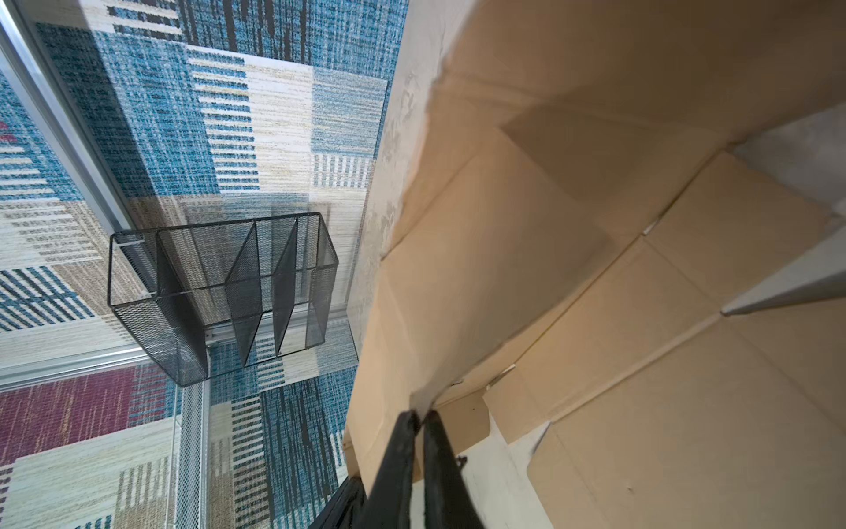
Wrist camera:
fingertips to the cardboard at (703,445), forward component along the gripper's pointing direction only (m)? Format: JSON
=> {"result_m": 0.032}
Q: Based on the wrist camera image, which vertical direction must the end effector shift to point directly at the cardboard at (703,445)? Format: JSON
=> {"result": "down"}
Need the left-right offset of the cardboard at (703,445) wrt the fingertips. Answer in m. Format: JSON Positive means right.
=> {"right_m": 0.146}
